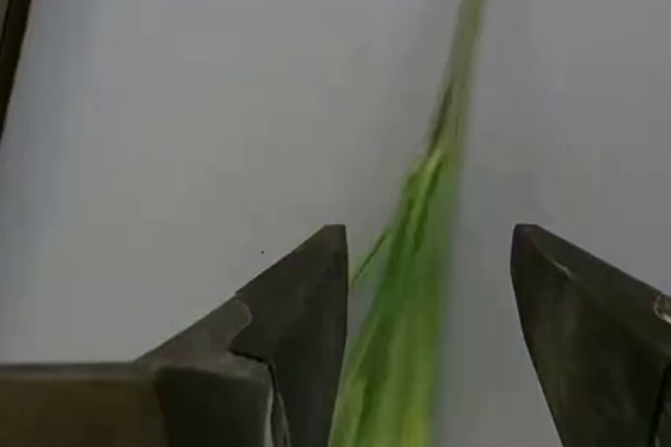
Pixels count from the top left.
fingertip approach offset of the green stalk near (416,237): 3.9cm
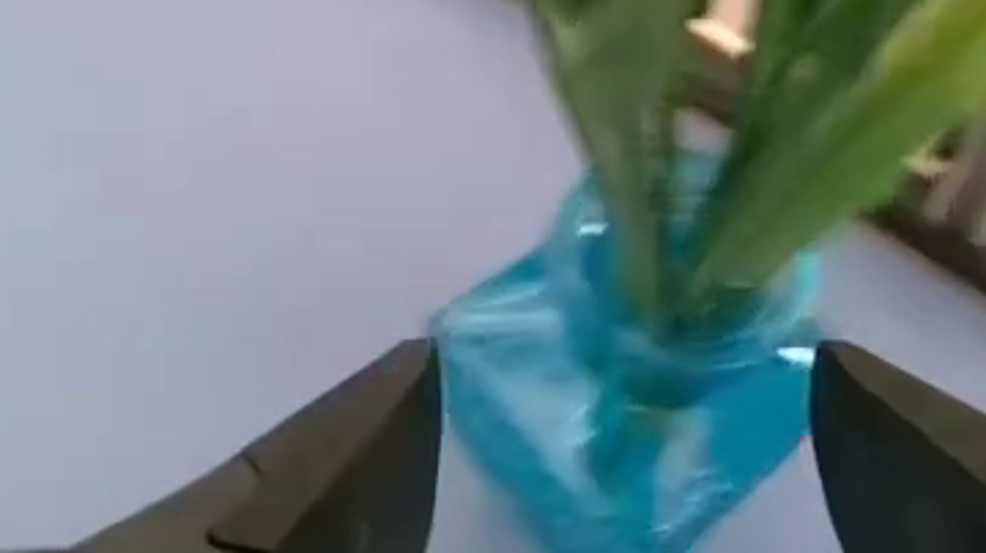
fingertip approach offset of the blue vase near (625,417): 4.8cm
